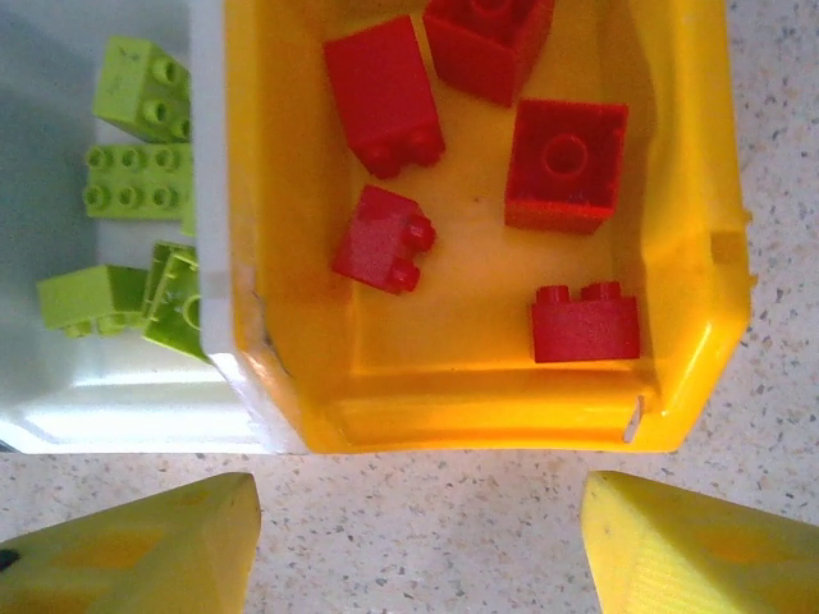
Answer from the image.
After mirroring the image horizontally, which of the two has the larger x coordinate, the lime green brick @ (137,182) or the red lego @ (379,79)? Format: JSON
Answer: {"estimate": "the lime green brick"}
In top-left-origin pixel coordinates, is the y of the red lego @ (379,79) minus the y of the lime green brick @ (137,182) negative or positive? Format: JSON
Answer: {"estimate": "negative"}
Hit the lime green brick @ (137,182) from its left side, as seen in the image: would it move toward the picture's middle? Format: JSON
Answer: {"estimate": "yes"}
